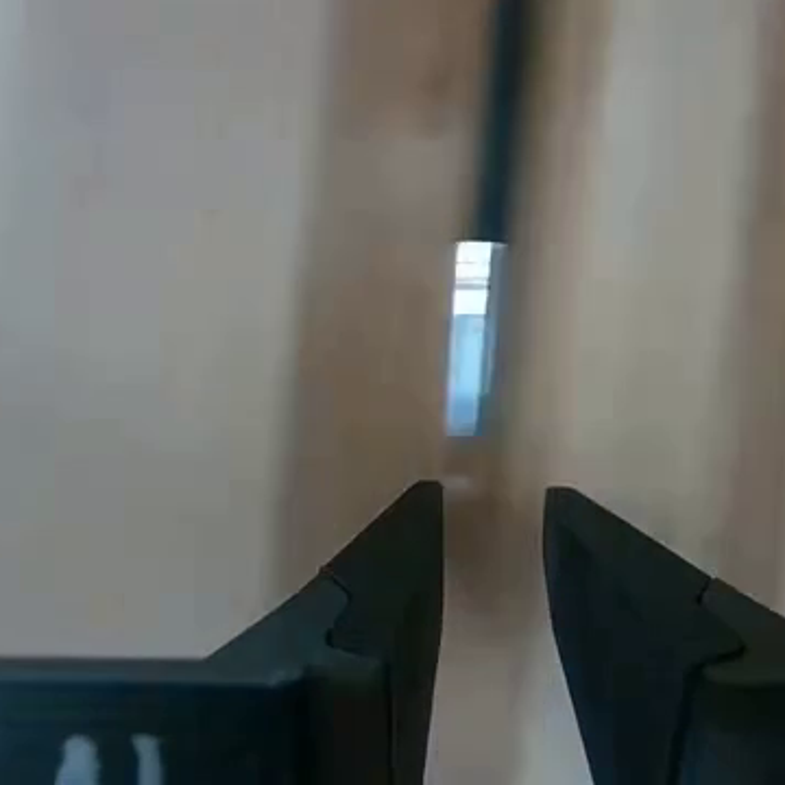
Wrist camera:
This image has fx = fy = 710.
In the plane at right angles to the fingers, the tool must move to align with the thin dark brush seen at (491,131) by 0.2 cm to the left and 5.7 cm up.
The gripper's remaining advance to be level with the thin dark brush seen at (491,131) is 2.5 cm.
